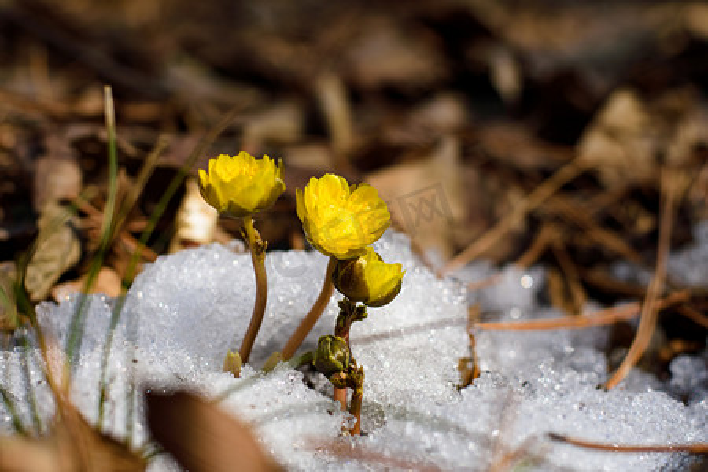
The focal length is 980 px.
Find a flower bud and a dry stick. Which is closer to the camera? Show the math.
Flower bud: at (368, 279), depth ≈ 26.5 cm
Dry stick: at (655, 280), depth ≈ 40.2 cm
Compare the depths: 26.5 < 40.2
Closer: flower bud
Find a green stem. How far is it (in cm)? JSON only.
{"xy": [260, 287], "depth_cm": 28.2}
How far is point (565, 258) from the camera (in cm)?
43.0
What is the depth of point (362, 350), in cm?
30.9
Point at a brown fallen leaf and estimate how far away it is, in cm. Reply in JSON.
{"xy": [52, 250], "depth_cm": 33.9}
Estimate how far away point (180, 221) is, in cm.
36.5
